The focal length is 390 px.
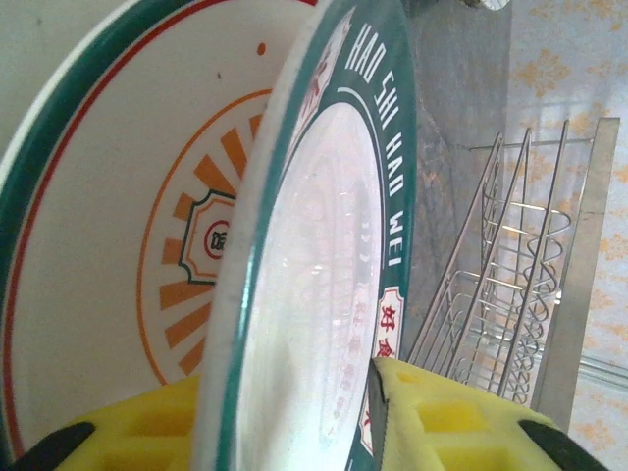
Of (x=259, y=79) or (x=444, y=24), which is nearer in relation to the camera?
(x=259, y=79)

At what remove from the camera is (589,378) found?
0.79m

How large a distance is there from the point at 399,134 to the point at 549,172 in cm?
49.9

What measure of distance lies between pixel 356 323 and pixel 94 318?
0.11m

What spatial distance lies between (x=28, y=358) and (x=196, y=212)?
0.159ft

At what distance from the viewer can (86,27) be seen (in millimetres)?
85

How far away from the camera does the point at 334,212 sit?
0.14 metres

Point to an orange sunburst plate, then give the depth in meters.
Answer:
(118, 235), 0.086 meters

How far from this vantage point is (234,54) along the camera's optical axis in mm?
101

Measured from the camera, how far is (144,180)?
0.291 ft

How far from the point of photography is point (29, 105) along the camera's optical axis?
0.08 metres

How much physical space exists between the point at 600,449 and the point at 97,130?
96.2 cm

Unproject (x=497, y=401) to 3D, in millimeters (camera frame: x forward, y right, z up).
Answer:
(69, 34, -30)

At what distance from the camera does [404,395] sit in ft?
0.23

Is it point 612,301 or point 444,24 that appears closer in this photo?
point 444,24

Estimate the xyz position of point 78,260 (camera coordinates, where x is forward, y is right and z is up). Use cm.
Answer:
(7.9, -4.7, -0.5)

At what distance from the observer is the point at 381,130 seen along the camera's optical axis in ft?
0.49

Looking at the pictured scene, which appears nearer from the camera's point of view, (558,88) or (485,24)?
(485,24)
